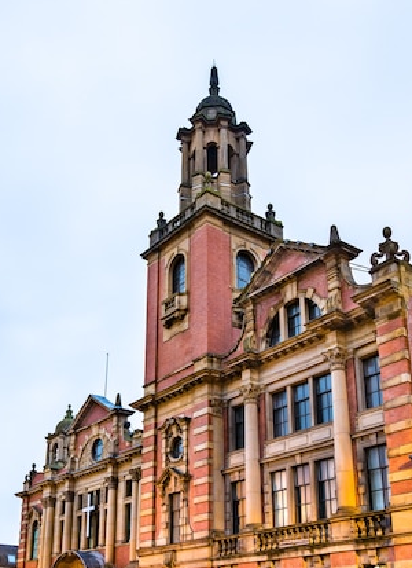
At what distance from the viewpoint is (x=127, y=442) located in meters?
45.5

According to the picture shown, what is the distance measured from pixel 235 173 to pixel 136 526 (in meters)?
20.8

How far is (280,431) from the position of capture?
28.7m

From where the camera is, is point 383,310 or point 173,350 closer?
point 383,310

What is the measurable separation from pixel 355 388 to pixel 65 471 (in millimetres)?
30602

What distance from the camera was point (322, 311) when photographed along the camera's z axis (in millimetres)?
27671

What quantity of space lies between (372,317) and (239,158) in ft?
60.6

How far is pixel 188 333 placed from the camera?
114 ft

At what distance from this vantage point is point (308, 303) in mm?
28669

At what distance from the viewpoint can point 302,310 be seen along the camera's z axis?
2874 cm

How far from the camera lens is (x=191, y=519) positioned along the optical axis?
30493mm

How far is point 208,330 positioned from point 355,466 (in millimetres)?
10863

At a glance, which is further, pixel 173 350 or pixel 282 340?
pixel 173 350

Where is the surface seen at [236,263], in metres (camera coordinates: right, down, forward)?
(1.55, -1.03, 36.35)

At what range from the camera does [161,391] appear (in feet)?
114

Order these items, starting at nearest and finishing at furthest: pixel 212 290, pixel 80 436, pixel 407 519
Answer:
pixel 407 519 → pixel 212 290 → pixel 80 436

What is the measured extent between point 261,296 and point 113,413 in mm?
19947

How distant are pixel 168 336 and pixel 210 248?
4.97 m

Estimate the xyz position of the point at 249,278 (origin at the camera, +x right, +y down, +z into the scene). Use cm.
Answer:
(221, -28, 3692)

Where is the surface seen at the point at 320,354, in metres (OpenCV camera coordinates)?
(4.31, 2.64, 27.05)

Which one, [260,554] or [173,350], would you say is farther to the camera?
[173,350]

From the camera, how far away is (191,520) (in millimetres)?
30475

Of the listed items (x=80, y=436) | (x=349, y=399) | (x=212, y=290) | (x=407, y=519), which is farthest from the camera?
(x=80, y=436)
